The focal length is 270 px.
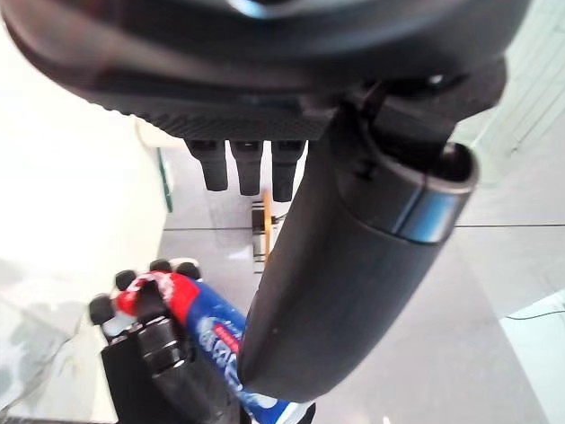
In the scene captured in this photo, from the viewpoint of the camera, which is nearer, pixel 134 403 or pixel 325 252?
pixel 325 252

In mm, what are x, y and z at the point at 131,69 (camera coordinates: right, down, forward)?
(-27, -26, 50)

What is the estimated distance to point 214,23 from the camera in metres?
0.043

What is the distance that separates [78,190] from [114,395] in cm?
31.2

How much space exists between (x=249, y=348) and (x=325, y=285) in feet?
0.173

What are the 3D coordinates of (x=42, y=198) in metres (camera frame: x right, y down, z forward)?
(-0.290, -0.016, 0.329)

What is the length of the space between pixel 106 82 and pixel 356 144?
0.163 feet

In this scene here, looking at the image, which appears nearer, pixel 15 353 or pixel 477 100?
pixel 477 100

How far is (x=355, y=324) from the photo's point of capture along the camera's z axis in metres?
0.077

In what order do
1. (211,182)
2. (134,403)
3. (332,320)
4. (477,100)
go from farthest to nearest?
1. (134,403)
2. (211,182)
3. (332,320)
4. (477,100)

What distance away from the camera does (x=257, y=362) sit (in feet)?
0.331

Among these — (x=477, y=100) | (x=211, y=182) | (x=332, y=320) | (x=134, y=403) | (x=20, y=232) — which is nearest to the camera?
(x=477, y=100)

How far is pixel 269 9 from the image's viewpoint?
41 mm

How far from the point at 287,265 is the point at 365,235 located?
2.7 centimetres

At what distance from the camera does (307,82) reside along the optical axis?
4.8cm

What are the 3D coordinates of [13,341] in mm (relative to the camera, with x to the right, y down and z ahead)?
(-274, 133, 270)

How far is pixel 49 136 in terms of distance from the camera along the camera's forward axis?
0.346m

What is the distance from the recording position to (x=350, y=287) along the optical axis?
70mm

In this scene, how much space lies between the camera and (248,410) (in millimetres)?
176

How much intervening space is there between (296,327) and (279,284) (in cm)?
1.4

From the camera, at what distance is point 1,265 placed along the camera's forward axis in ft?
0.873

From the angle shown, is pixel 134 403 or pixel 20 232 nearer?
pixel 134 403

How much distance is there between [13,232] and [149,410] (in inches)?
9.34
